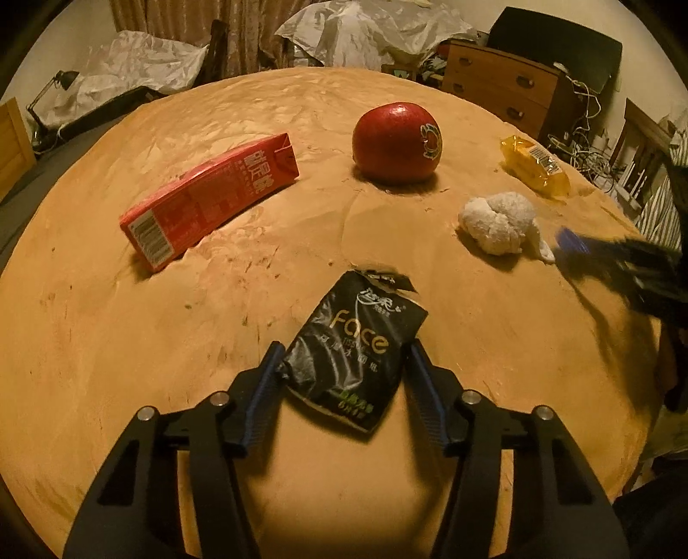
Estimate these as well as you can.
Say how far the point at 568,305 is from the tan cloth at 128,323. [mm] A rough figure will do. 281
Say how far the point at 474,143 is from the point at 403,226. [mm] A rough figure will do. 270
Say how far the point at 306,376 is from the point at 505,343. [mm] A rough figure will do. 105
Say how far the point at 305,361 is from the point at 493,443. [mm] A rough figure will do. 70
If I'm looking through this camera, how far away is the point at 305,361, in mm? A rough figure will do. 94
Determine whether the point at 403,226 is positioned at a distance of less than 100 millimeters from the camera. No.
Now determine: the point at 568,305 or the point at 306,376, which is farther from the camera? point at 568,305
How far away does the tan cloth at 128,323 sit from the point where this was shot, in mm? A rough figure will do. 107
